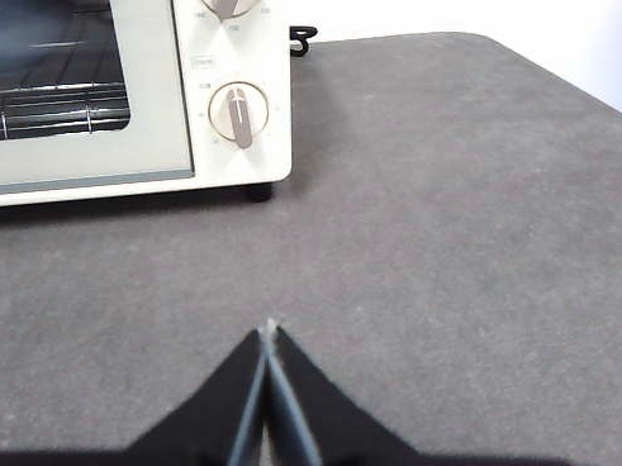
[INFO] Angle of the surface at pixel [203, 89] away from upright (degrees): 1°
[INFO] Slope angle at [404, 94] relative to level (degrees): 0°
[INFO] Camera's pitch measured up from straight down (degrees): 56°
